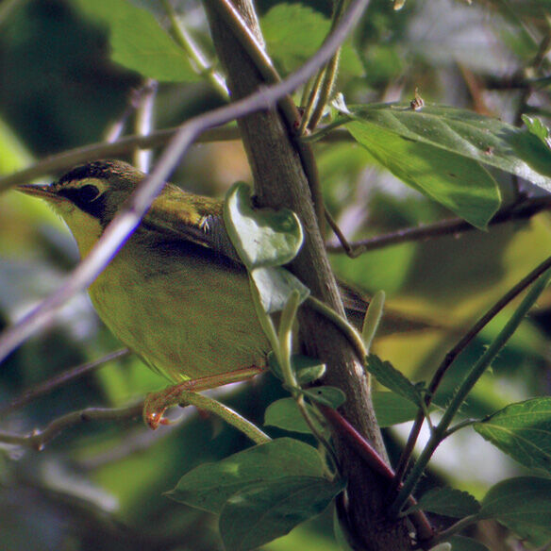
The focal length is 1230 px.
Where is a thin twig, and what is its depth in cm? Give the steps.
Location: (374, 464)
Edge pixels: (322, 404), (432, 537)
Size in pixels = sqrt((432 - 322)**2 + (537 - 404)**2) = 173 px
True size ~ 3.9 cm
Depth = focal length * true size / size in pixels = 1230 * 3.9 / 173 = 27.7 cm
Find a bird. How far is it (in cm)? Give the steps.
Location: (165, 280)
Edge pixels: (84, 165), (235, 380)
Size in pixels = sqrt((235 - 84)**2 + (380 - 165)**2) = 263 px
True size ~ 8.1 cm
Depth = focal length * true size / size in pixels = 1230 * 8.1 / 263 = 37.9 cm
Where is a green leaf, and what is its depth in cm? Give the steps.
Location: (245, 472)
Edge pixels: (166, 494), (315, 451)
Size in pixels = sqrt((315 - 166)**2 + (494 - 451)**2) = 155 px
True size ~ 3.5 cm
Depth = focal length * true size / size in pixels = 1230 * 3.5 / 155 = 27.8 cm
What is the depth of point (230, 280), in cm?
36.3
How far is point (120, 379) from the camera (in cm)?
46.2
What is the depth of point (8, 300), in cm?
46.6
